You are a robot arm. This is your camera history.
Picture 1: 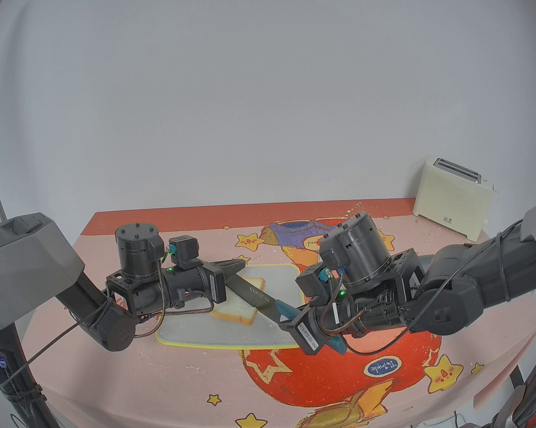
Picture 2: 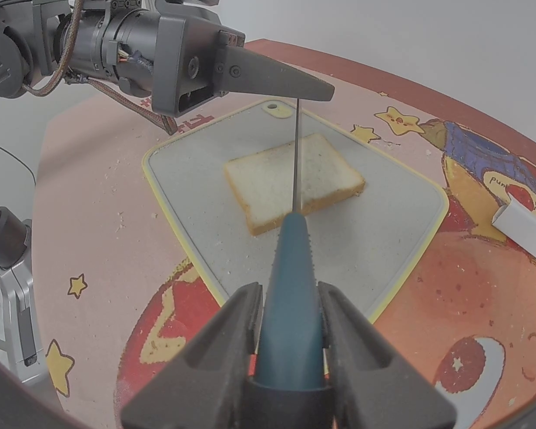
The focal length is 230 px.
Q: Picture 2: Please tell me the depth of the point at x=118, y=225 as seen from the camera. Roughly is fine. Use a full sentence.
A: The point at x=118, y=225 appears at a camera distance of 0.18 m.
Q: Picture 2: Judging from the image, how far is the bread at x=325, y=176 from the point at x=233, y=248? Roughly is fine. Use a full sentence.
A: From the bread at x=325, y=176 to the point at x=233, y=248 it is 0.09 m.
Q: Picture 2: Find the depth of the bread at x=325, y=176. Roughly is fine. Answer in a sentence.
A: The distance from the camera to the bread at x=325, y=176 comes out to 0.17 m.
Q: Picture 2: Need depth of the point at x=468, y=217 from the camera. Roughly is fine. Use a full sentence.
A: By my estimate, the point at x=468, y=217 is 0.15 m from the camera.
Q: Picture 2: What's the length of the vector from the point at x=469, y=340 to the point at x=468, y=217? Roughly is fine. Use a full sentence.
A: A straight line from the point at x=469, y=340 to the point at x=468, y=217 would be 0.10 m long.
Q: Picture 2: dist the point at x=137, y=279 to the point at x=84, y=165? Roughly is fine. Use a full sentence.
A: The real-world distance between the point at x=137, y=279 and the point at x=84, y=165 is approximately 0.19 m.
